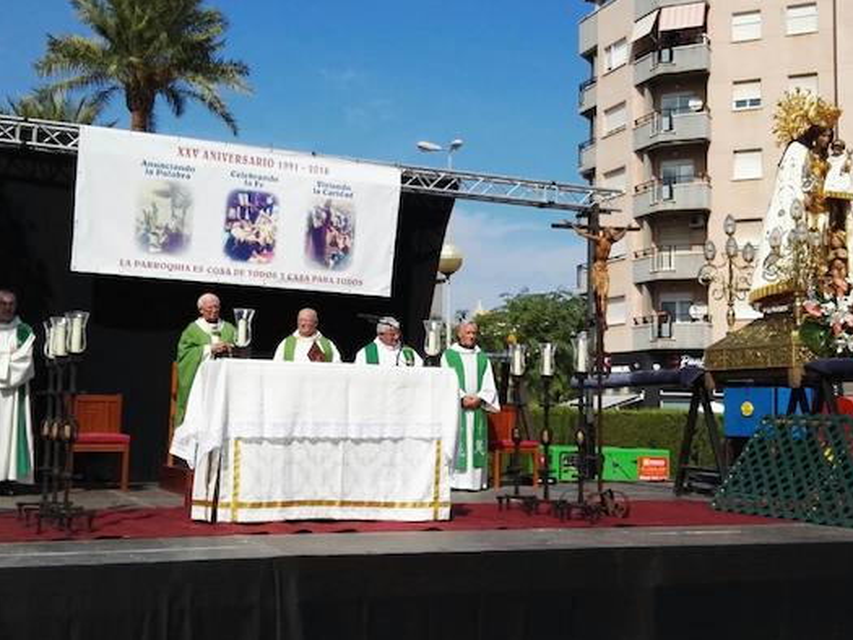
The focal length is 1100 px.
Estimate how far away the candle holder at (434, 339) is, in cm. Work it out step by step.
Opposite edges: (434, 319), (435, 366)
Actual span ≈ 40.1 cm
Apparent span = √((435 - 434)² + (366 - 319)²) = 47 px
Distance = focal length × actual span / apparent span = 1100 × 40.1 / 47 = 938.5 cm
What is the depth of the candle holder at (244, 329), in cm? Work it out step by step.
Opposite edges: (244, 307), (244, 357)
Actual span ≈ 37.8 cm
Apparent span = 357 - 307 = 50 px
Distance = focal length × actual span / apparent span = 1100 × 37.8 / 50 = 831.6 cm
